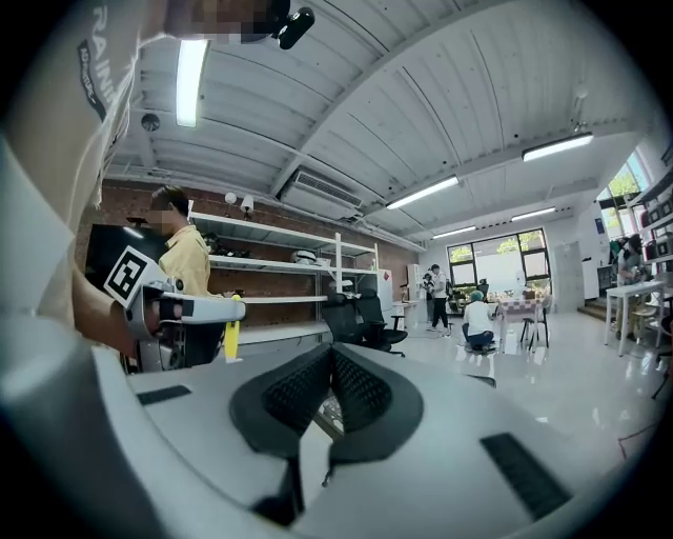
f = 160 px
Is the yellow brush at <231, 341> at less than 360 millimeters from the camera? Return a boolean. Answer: True
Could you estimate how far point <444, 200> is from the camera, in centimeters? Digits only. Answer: 280.9
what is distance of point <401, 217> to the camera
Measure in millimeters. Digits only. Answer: 3764
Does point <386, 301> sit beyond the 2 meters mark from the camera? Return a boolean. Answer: True
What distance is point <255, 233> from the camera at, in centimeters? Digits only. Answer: 187.3
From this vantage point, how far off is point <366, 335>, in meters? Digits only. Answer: 2.090
